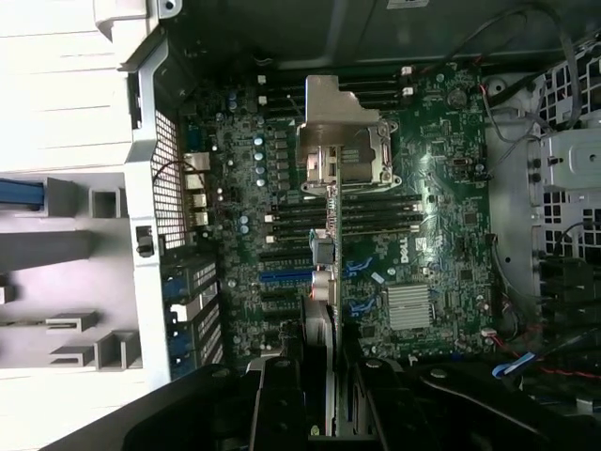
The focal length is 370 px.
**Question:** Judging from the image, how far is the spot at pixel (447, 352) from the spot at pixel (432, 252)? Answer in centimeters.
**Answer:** 10.8 centimetres

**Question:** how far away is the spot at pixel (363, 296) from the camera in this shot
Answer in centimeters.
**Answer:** 38.3 centimetres

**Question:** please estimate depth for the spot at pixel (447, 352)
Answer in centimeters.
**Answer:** 38.7 centimetres

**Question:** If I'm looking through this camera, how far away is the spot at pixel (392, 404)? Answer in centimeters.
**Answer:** 8.5 centimetres

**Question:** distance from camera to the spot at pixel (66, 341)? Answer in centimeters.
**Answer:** 39.2 centimetres

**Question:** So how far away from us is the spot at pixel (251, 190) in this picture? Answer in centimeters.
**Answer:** 37.7 centimetres

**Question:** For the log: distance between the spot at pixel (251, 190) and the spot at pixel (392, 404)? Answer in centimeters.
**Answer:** 31.1 centimetres

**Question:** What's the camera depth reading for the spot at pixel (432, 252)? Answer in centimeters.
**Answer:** 38.3 centimetres

